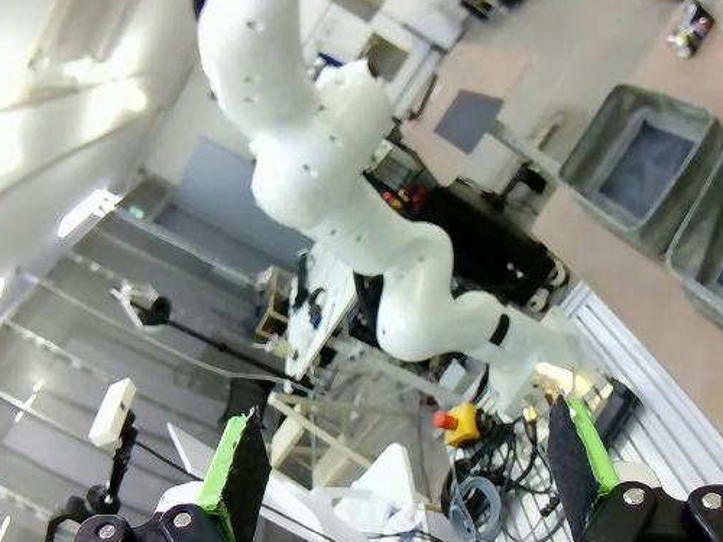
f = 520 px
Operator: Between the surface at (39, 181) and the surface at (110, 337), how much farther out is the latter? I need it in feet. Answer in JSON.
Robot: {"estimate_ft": 1.8}
